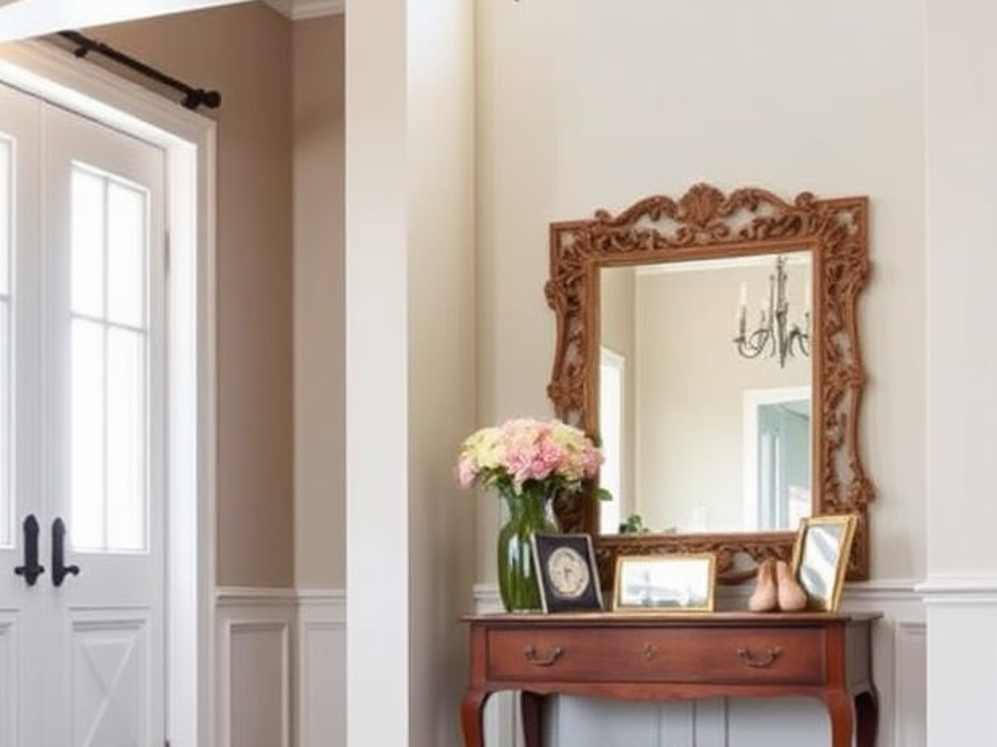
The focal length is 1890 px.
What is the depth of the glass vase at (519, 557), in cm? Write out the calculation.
Edges: (533, 487), (518, 612)
Actual size ~ 33.3 cm
Size in pixels = sqrt((533 - 518)**2 + (612 - 487)**2) = 126 px
Distance from the camera = focal length * actual size / size in pixels = 1890 * 33.3 / 126 = 499.5 cm
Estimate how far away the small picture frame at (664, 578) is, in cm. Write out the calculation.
Edges: (613, 582), (715, 582)
Actual size ~ 28.0 cm
Size in pixels = 715 - 613 = 102 px
Distance from the camera = focal length * actual size / size in pixels = 1890 * 28.0 / 102 = 518.8 cm
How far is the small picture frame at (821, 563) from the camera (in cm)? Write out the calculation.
Edges: (835, 513), (815, 610)
Actual size ~ 26.2 cm
Size in pixels = sqrt((835 - 815)**2 + (610 - 513)**2) = 99 px
Distance from the camera = focal length * actual size / size in pixels = 1890 * 26.2 / 99 = 500.2 cm
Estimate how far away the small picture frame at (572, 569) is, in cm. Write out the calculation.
Edges: (568, 535), (568, 614)
Actual size ~ 21.0 cm
Size in pixels = 614 - 535 = 79 px
Distance from the camera = focal length * actual size / size in pixels = 1890 * 21.0 / 79 = 502.4 cm
